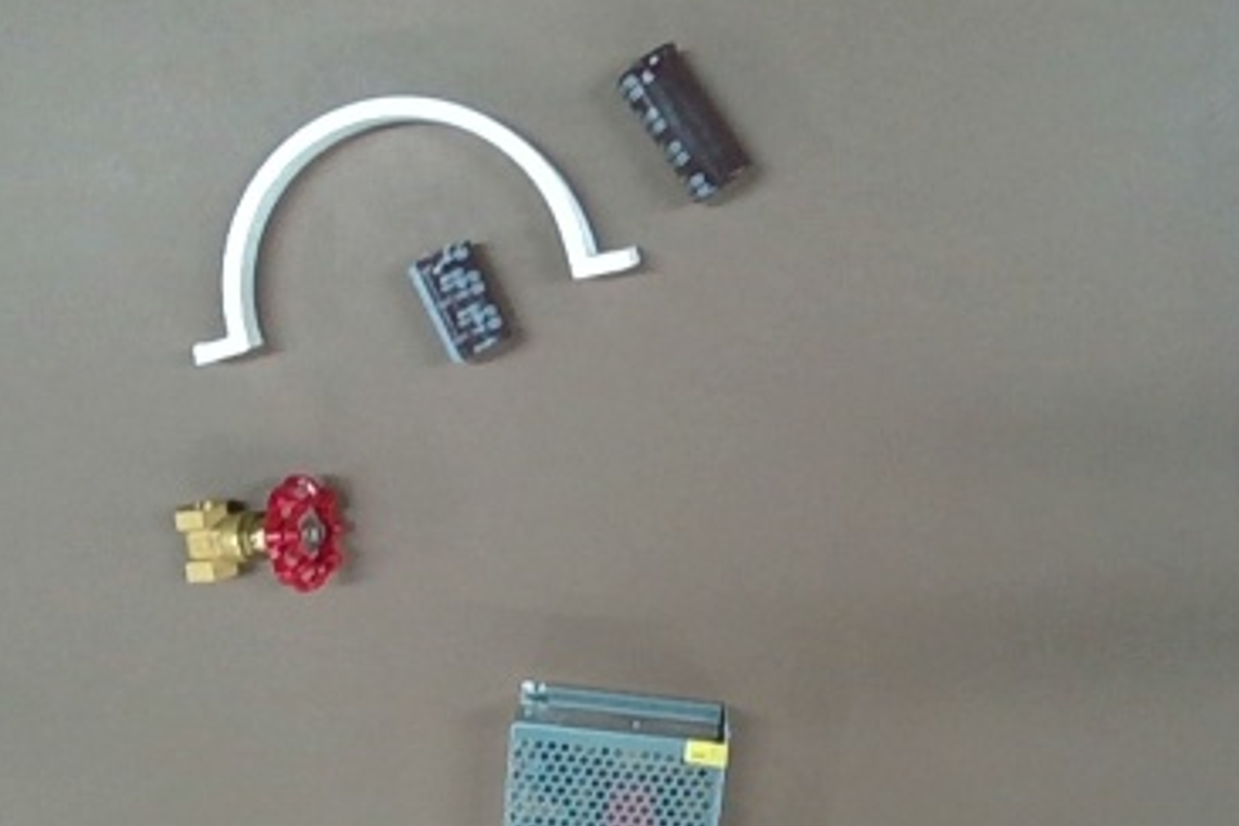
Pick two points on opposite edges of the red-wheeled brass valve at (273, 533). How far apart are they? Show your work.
True size ~ 7.2 cm
Edge pixels: (184, 533), (343, 533)
Size in the image = 343 - 184 = 159 px
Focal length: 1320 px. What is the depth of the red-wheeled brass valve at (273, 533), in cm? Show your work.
Depth = focal length * true size / size in the image = 1320 * 7.2 / 159 = 59.8 cm
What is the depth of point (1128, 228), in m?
0.568
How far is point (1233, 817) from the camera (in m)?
0.625
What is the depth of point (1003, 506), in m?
0.598
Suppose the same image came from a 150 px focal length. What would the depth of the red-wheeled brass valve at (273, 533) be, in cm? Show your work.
Depth = focal length * true size / size in the image = 150 * 7.2 / 159 = 6.8 cm
